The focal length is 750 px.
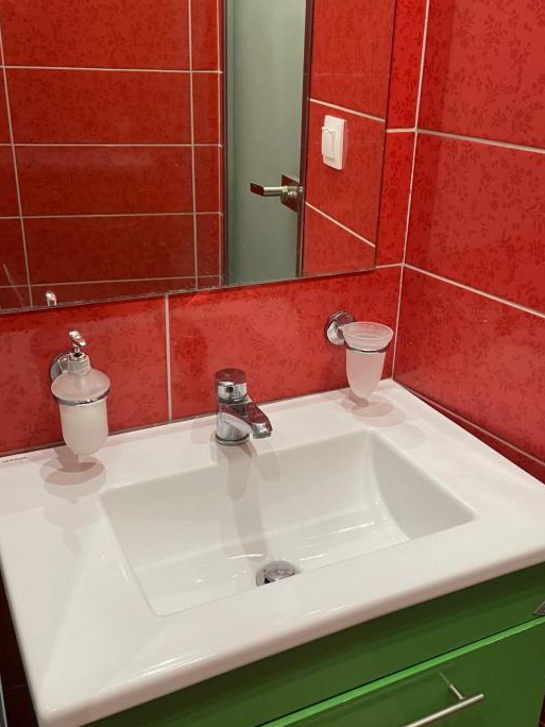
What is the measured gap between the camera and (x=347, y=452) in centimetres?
117

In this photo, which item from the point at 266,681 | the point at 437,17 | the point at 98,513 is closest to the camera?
the point at 266,681

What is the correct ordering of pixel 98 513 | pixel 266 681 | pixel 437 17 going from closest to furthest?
pixel 266 681 < pixel 98 513 < pixel 437 17

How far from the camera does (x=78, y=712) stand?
68 cm

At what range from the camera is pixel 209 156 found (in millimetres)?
1051

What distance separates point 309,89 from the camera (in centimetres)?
113

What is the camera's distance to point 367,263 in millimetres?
1252

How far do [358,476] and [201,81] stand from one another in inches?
24.4

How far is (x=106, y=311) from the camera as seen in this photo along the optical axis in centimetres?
106

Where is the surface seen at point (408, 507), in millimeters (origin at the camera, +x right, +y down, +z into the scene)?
(200, 211, 1104)

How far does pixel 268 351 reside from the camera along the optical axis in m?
1.21

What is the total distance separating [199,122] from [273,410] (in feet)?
1.50

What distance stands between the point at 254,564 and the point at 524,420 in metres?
0.45

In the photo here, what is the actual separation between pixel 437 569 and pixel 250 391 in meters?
0.46

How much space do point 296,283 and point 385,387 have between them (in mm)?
266

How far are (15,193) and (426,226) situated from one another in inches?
24.8

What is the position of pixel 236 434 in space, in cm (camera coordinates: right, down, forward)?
(-5, 10, 110)

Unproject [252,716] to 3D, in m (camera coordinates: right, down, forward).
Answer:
(-0.02, 0.38, 0.81)

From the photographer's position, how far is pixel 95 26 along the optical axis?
0.94m

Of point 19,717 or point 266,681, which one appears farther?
point 19,717

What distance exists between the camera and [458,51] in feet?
3.60

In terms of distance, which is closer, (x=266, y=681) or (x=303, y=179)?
(x=266, y=681)
